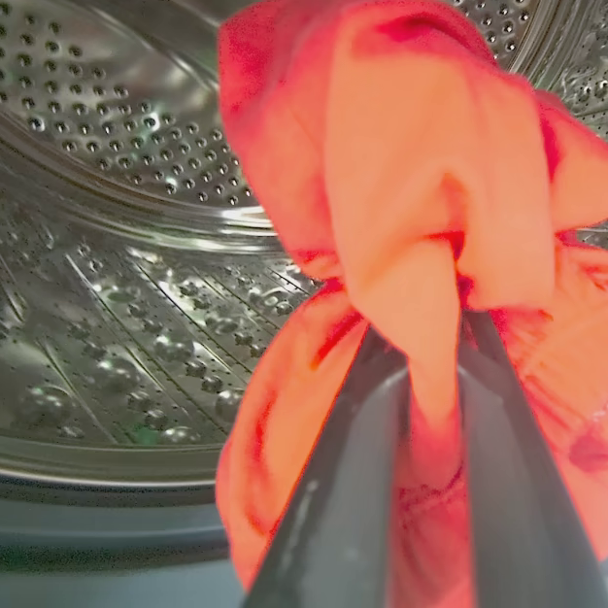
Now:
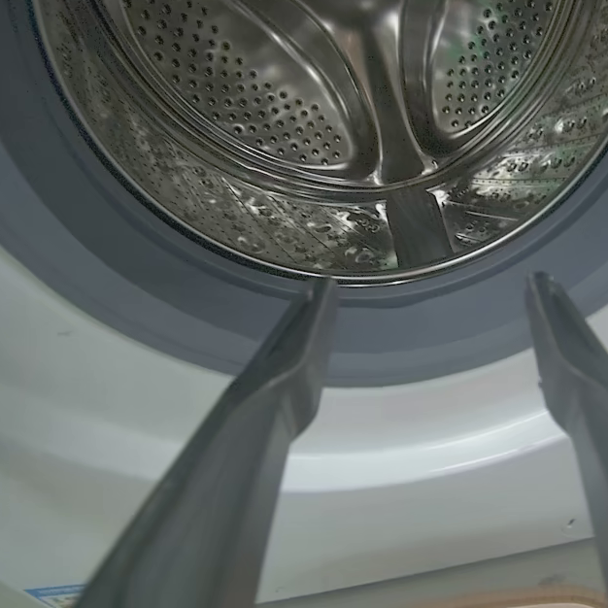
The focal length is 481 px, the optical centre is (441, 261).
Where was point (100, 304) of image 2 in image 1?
out of view
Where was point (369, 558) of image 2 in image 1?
out of view
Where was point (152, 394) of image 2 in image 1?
out of view
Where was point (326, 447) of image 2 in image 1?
out of view
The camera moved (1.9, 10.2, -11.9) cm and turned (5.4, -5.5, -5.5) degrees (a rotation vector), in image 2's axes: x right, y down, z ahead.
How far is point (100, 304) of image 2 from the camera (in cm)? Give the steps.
In image 1: out of view, so can't triangulate
Depth by eye ~ 21.8 cm
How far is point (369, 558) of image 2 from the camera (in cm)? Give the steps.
In image 1: out of view, so can't triangulate
Depth by eye ~ 41.0 cm
